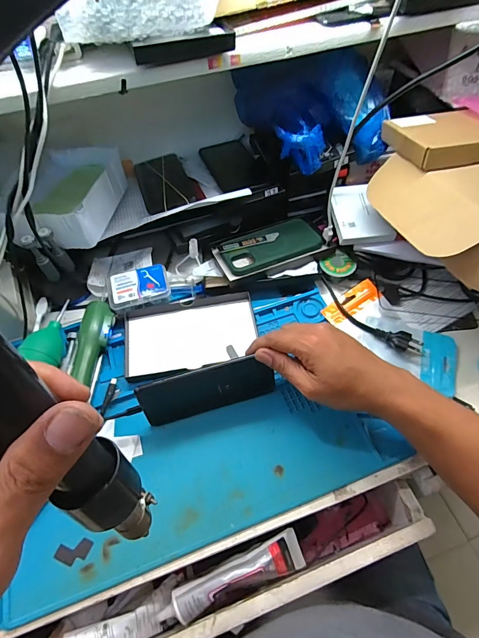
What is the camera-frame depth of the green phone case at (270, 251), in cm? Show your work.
Edges: (221, 263), (313, 228)
Physical span across the view ≈ 14.9 cm
Apparent span = √((313 - 221)² + (263 - 228)²) = 98 px
Focal length ≈ 360 px
Depth = focal length · physical span / apparent span = 360 · 14.9 / 98 = 54.7 cm
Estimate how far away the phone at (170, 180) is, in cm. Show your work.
Edges: (142, 198), (194, 181)
Physical span across the view ≈ 8.8 cm
Apparent span = √((194 - 142)² + (198 - 181)²) = 55 px
Depth = focal length · physical span / apparent span = 360 · 8.8 / 55 = 57.6 cm
